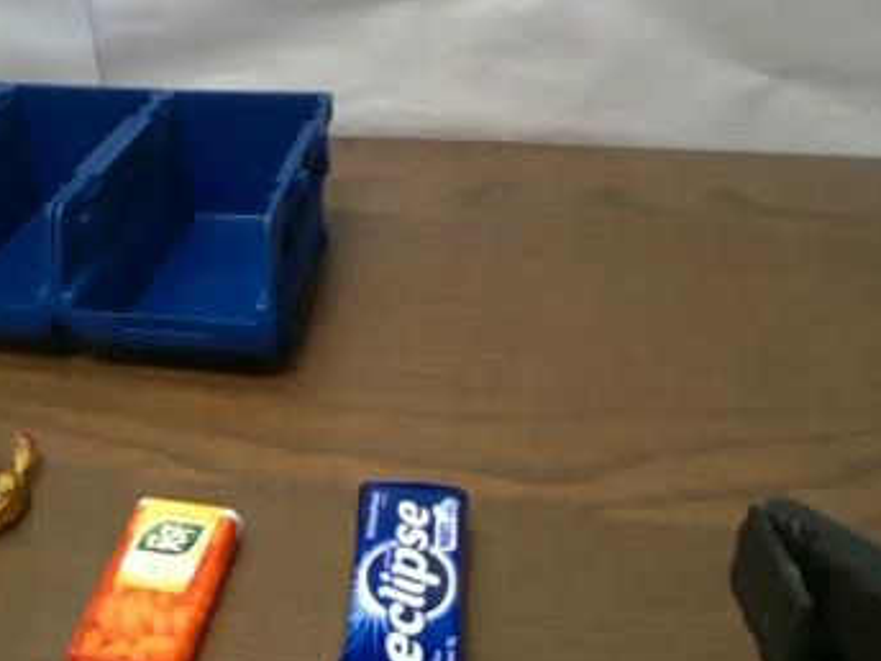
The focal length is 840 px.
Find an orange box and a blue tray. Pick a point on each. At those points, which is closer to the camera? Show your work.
Orange box: pixel (144, 621), depth ≈ 26.3 cm
Blue tray: pixel (93, 216), depth ≈ 39.3 cm
Depths: 26.3 < 39.3
Closer to the camera: orange box
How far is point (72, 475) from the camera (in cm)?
33.6
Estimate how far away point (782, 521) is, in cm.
9.1
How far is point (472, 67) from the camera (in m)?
0.59
